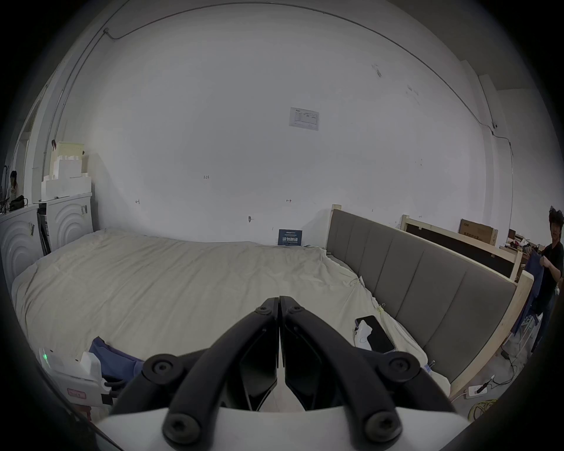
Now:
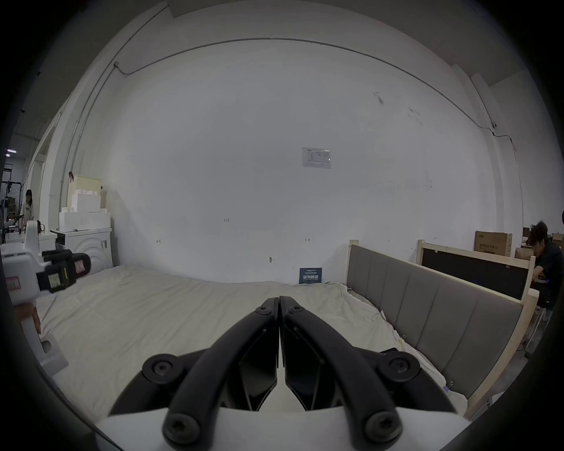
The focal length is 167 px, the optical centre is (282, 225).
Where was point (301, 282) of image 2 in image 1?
[280, 243]
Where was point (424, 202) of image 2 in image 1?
[411, 178]
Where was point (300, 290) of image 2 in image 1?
[278, 251]
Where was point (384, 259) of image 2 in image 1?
[365, 223]
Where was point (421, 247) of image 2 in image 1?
[405, 222]
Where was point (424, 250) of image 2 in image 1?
[407, 225]
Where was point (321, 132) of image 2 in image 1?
[311, 95]
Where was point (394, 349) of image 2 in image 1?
[372, 317]
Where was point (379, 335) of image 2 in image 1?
[357, 301]
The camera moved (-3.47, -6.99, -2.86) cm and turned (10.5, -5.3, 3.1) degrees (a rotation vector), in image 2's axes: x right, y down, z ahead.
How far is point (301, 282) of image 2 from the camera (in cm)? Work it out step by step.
In image 1: (280, 243)
Lens distortion: small
Without the rotation = (280, 243) rotated by (-10.5, 5.3, -3.1) degrees = (298, 275)
Parallax in y = 275 - 282 = -7 px, too small to triangulate
Estimated depth ≈ 123.0 cm
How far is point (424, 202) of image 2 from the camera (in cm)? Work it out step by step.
In image 1: (411, 178)
Lens distortion: too large to triangulate
Estimated depth ≈ 125.4 cm
